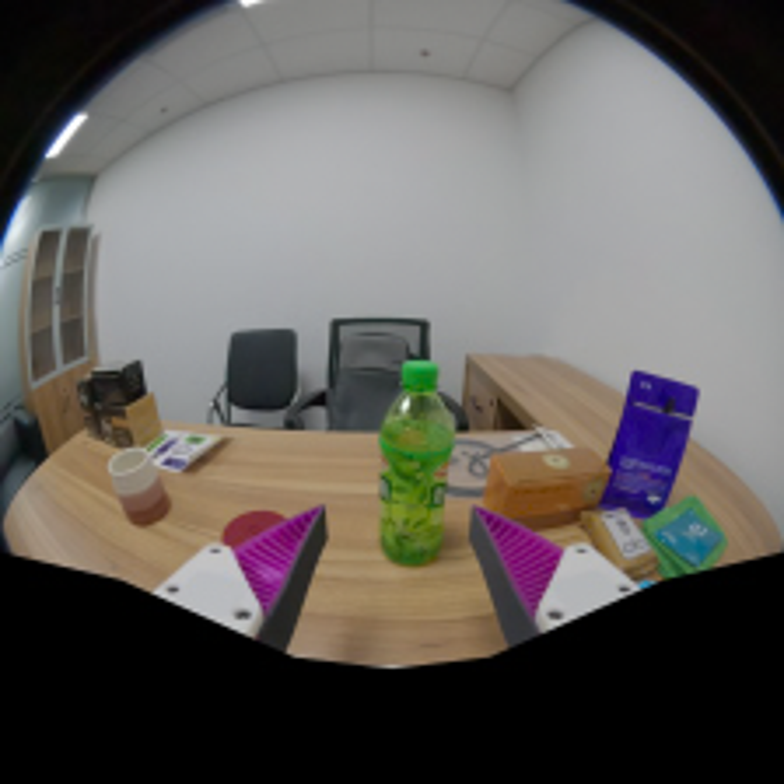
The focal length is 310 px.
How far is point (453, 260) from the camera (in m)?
1.518
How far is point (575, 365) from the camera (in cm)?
122.8
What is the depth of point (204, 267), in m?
1.436
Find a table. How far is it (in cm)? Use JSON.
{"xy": [348, 593], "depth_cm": 26.6}
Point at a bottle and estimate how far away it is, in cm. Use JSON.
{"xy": [418, 463], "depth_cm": 24.3}
